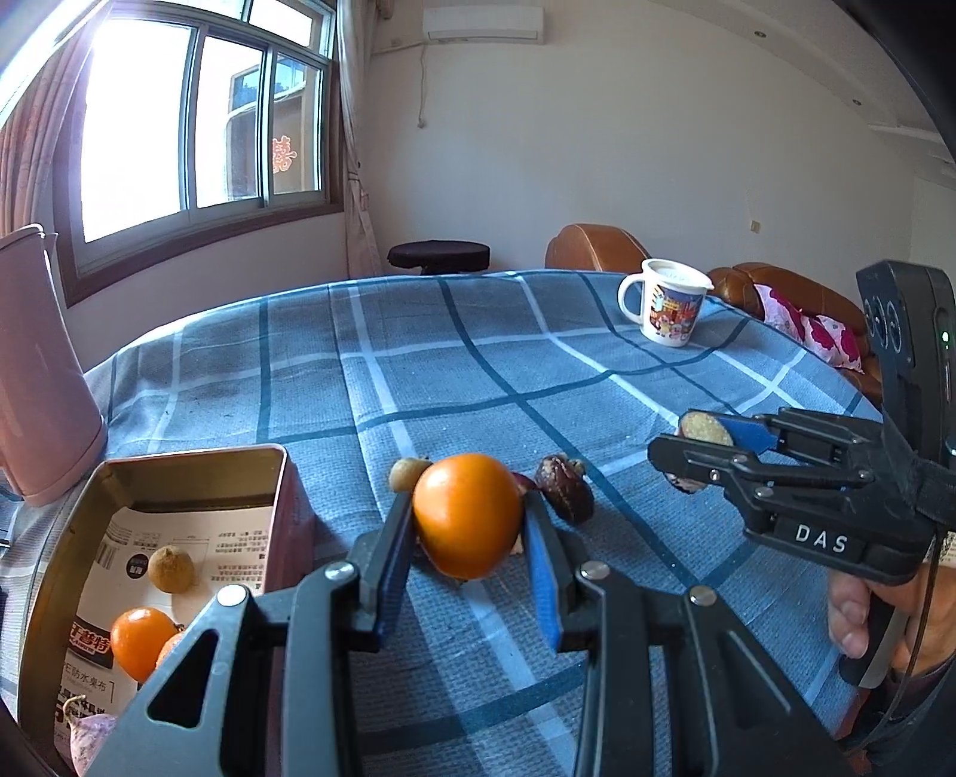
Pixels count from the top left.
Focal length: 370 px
Jaw opening for the orange @ <466, 500> (cm)? Spell it out. Answer: three centimetres
What depth would a depth sensor at the camera report for the orange @ <466, 500> (cm)? Spell it out. Answer: ten centimetres
